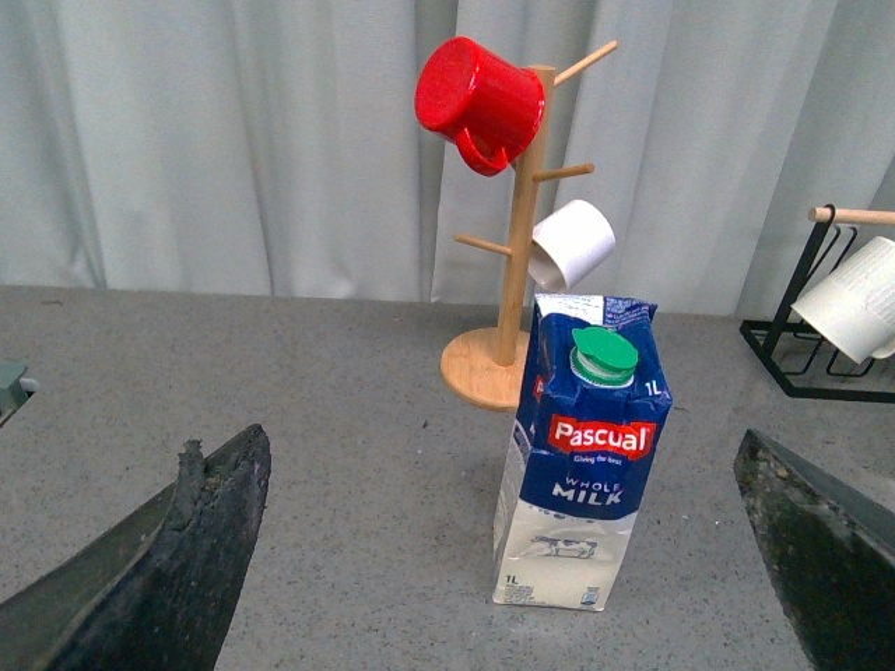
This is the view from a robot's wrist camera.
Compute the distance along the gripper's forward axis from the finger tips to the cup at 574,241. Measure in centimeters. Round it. In the pointing direction, the distance still to close between the jaws and the cup at 574,241 is 40 centimeters.
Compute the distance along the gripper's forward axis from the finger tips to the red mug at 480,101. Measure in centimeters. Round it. In the pointing direction, the distance still to close between the jaws and the red mug at 480,101 is 33 centimeters.
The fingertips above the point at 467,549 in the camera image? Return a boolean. True.
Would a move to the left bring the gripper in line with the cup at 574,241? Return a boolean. False
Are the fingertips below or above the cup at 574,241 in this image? In the image, the fingertips are below the cup at 574,241.
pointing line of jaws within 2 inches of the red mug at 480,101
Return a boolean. True
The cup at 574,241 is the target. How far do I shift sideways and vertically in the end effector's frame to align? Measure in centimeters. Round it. The sideways and vertical offset from the gripper's axis to the cup at 574,241 is 11 centimeters right and 10 centimeters down.
